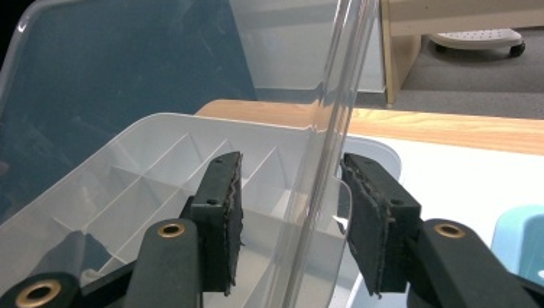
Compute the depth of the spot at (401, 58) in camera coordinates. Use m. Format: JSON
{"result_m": 1.480}
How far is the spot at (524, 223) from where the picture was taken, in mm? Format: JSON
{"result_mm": 152}
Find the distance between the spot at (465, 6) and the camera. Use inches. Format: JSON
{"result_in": 43.6}
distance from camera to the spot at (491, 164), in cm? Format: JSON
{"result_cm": 29.1}
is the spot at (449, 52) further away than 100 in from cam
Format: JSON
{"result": false}
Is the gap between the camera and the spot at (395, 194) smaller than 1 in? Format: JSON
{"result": false}
